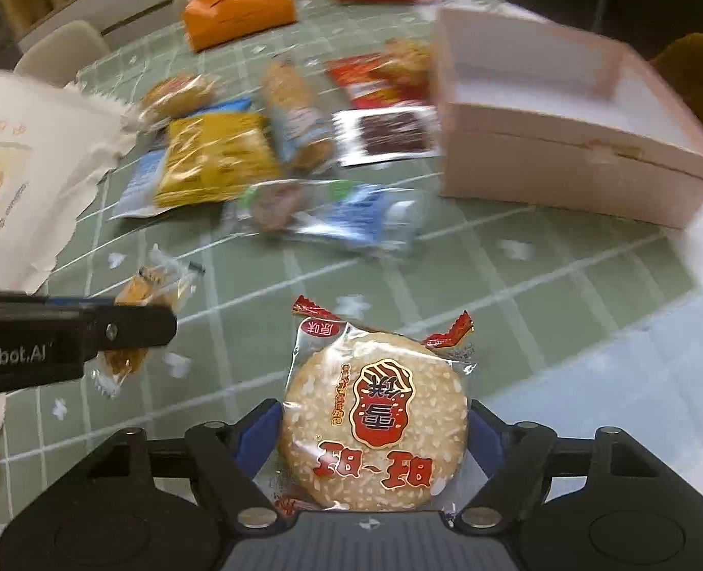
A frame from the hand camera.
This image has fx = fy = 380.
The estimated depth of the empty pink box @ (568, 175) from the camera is 19.8 centimetres.
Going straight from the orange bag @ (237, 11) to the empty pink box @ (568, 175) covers 47.5 centimetres.
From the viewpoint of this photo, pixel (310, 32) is 41.6 centimetres away.
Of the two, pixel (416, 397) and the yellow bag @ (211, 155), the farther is the yellow bag @ (211, 155).
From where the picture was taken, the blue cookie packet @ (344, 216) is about 21.9 centimetres away.
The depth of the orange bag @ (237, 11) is 40.9 centimetres.
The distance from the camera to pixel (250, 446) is 9.5 centimetres.
